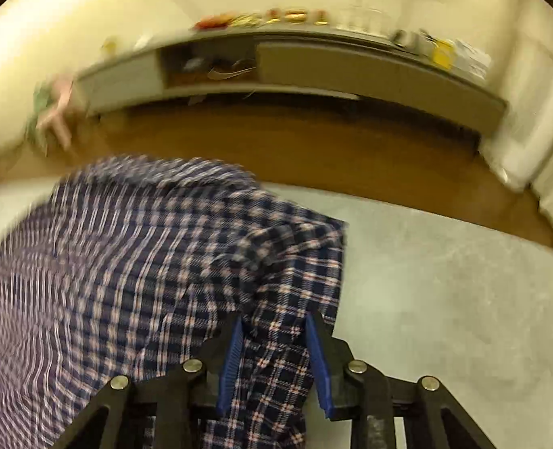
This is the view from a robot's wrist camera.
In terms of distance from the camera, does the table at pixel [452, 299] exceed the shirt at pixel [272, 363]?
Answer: Yes
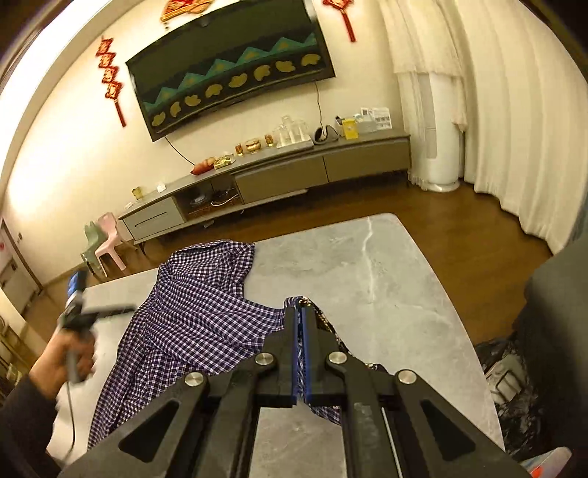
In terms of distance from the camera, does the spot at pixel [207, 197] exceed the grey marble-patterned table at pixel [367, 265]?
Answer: Yes
